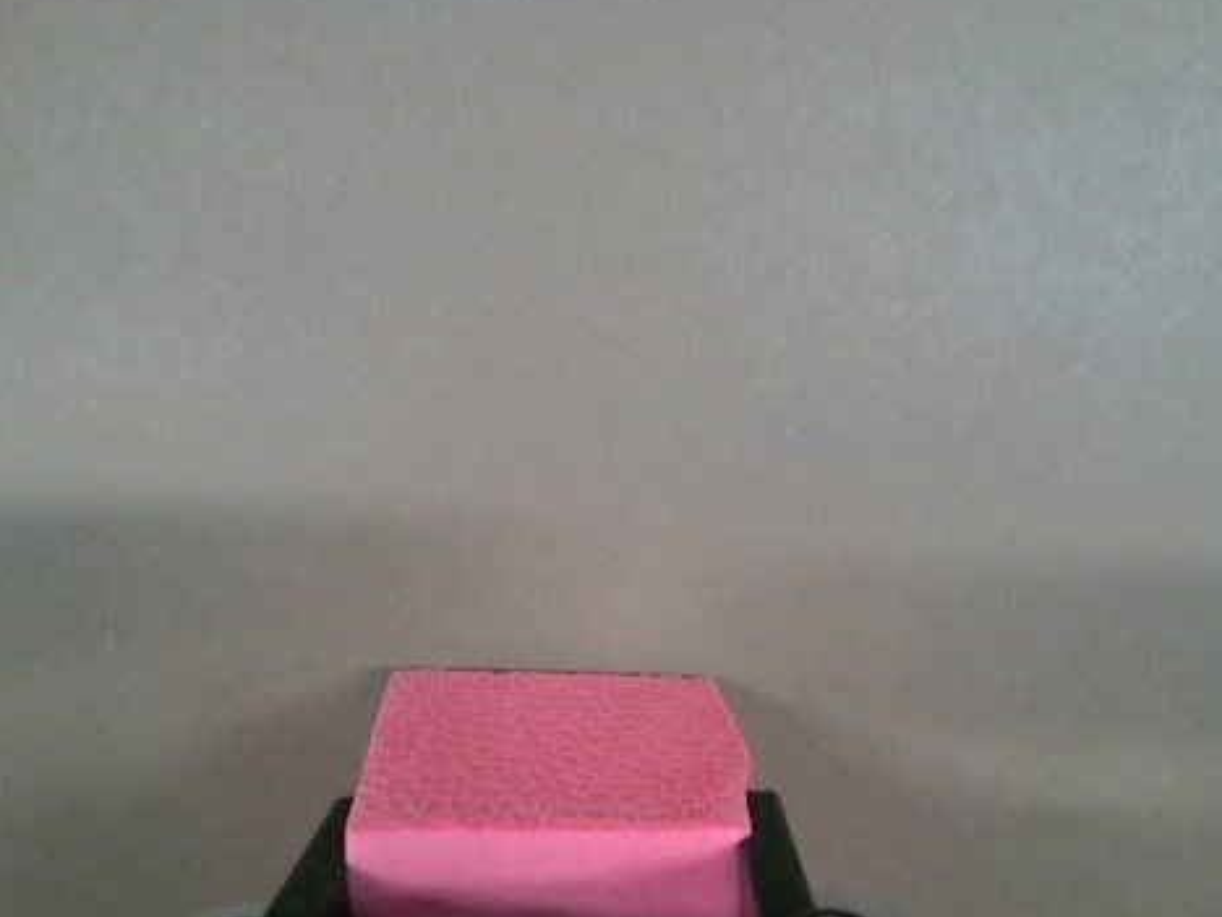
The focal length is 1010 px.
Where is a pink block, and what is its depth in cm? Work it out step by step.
Location: (547, 829)
Opposite edges: (351, 879), (740, 879)
Size in pixels = 740 - 351 = 389 px
Actual size ≈ 5.1 cm
Distance = focal length × actual size / size in pixels = 1010 × 5.1 / 389 = 13.2 cm
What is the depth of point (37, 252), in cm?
19.1
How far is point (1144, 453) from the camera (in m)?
0.196
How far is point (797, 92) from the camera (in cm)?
19.1
